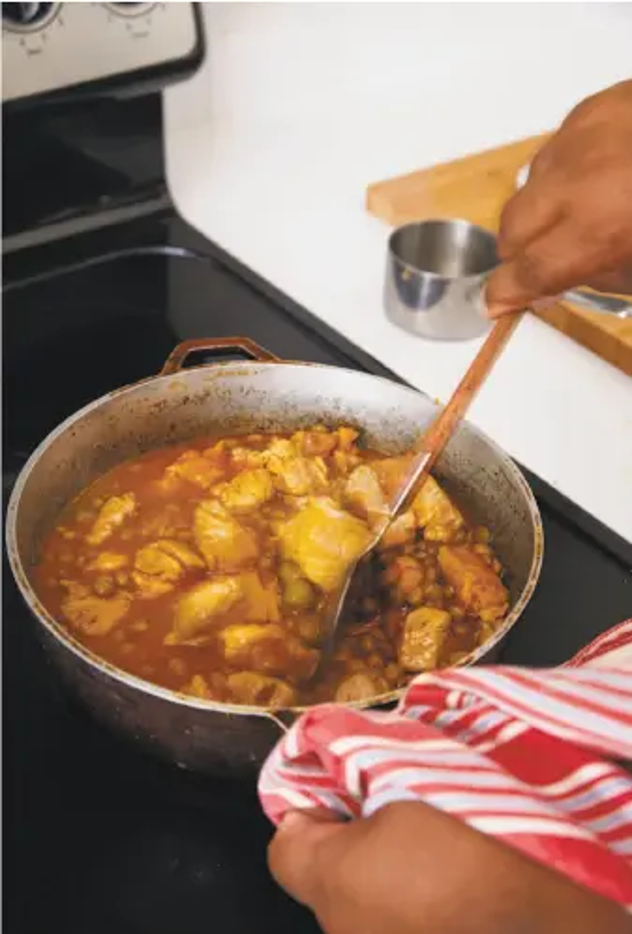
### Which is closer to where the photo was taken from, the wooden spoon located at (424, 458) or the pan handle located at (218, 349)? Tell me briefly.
The nearer one is the wooden spoon.

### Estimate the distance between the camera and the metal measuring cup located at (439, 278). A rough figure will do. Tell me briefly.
That's 1156mm.

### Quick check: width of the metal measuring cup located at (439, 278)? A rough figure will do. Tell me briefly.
About 82mm, judging by the image.

